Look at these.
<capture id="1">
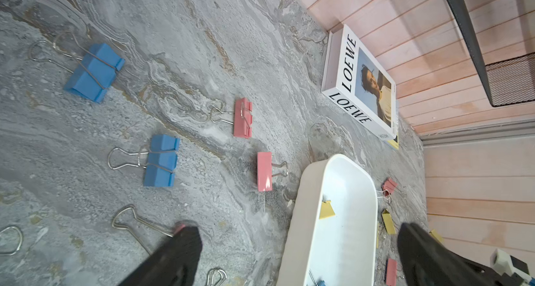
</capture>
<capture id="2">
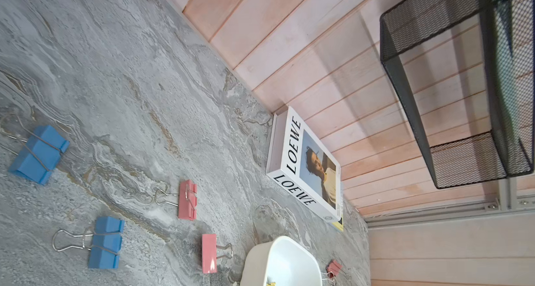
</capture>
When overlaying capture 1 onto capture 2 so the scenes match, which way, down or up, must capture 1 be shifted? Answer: down
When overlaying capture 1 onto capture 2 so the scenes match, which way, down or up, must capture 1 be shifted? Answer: down
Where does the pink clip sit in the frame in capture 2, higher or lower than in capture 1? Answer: lower
